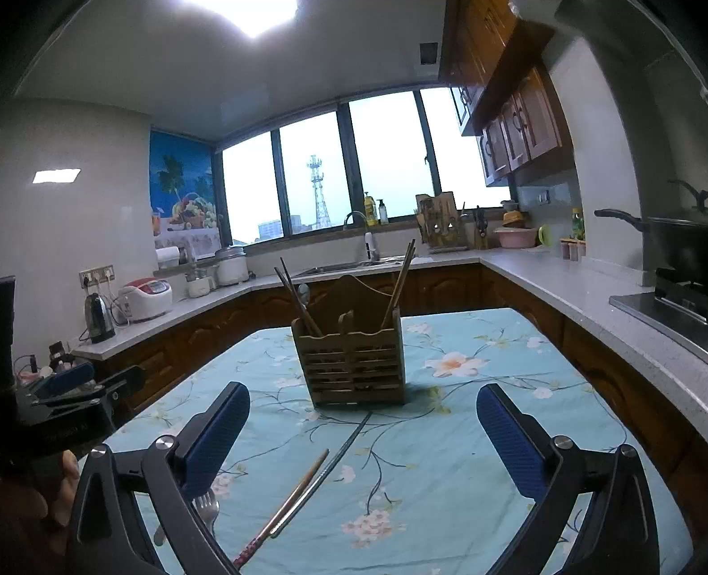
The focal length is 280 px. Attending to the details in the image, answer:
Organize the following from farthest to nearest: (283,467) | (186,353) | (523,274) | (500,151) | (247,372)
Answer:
(500,151) > (186,353) > (523,274) > (247,372) > (283,467)

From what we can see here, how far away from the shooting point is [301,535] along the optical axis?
168 millimetres

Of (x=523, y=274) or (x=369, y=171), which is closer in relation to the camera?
(x=523, y=274)

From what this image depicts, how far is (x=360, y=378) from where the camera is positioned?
1.231 ft

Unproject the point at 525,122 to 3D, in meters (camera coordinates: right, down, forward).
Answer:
(0.767, -0.769, 0.905)

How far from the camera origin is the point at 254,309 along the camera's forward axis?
1.75 m

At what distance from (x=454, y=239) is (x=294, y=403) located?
1653 mm

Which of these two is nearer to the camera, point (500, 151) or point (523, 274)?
point (523, 274)

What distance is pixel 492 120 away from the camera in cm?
132.0

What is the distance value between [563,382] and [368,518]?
32.7 centimetres

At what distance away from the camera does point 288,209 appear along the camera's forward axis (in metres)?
2.34

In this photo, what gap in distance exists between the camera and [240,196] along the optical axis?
2406mm

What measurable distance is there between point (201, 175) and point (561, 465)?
282.0 cm

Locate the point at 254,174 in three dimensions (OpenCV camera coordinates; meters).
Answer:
(-0.938, -1.081, 2.339)

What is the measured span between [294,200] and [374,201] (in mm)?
726

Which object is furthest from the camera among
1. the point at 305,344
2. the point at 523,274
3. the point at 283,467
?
the point at 523,274

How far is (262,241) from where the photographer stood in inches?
95.35

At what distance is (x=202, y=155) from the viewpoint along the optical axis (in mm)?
2155

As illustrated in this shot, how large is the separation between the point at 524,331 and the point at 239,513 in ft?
1.94

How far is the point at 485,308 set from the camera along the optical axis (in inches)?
53.65

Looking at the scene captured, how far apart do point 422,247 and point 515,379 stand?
168.0 centimetres

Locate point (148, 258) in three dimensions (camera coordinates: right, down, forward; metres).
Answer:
(-1.375, -0.216, 1.468)

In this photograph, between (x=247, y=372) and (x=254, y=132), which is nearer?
(x=247, y=372)
